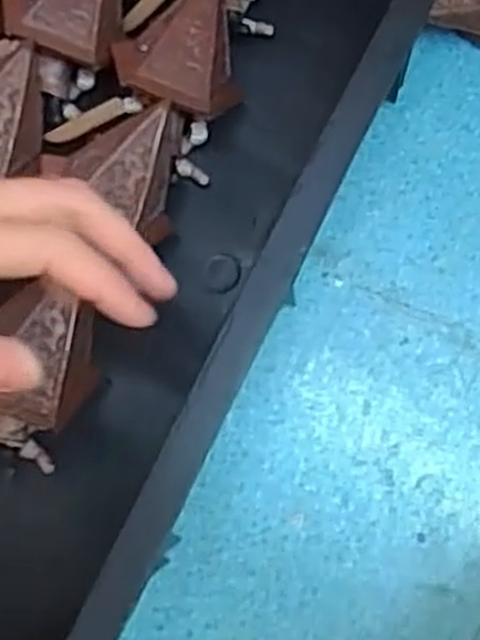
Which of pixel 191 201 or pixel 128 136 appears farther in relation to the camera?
pixel 191 201

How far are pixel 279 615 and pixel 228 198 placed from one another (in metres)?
0.20

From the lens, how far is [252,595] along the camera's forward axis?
1.385ft

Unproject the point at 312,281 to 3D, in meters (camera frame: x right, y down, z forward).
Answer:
(0.038, -0.020, 0.440)

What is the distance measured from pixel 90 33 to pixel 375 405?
0.759 feet

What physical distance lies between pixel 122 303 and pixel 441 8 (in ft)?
0.74

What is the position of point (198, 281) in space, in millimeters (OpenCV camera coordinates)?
(-21, -20, 441)

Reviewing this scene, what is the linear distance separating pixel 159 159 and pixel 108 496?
163 millimetres

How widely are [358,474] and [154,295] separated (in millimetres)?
162

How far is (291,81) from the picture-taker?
45.3cm

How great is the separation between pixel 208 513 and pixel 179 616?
47 mm

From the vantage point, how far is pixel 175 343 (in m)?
0.44

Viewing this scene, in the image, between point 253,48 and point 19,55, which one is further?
point 253,48

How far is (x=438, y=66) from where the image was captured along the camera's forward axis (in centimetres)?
44.9

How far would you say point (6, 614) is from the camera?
429 mm

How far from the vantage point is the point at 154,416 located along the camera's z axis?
1.428 ft

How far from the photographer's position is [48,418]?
398 mm

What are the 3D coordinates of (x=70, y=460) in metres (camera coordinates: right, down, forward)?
(-0.080, 0.066, 0.436)

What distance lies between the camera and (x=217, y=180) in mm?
443

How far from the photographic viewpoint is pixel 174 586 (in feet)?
1.40
